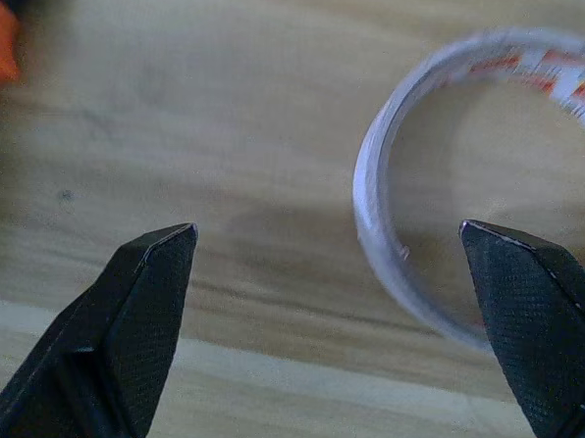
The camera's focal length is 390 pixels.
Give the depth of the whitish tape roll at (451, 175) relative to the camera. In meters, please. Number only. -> 0.120
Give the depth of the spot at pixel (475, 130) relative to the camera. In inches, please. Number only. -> 4.8
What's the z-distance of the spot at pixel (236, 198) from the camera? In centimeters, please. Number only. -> 11.8
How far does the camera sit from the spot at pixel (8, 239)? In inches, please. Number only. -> 4.4
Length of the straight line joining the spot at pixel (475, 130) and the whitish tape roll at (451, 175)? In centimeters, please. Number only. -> 1.7
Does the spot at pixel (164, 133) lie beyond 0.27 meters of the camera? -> No.
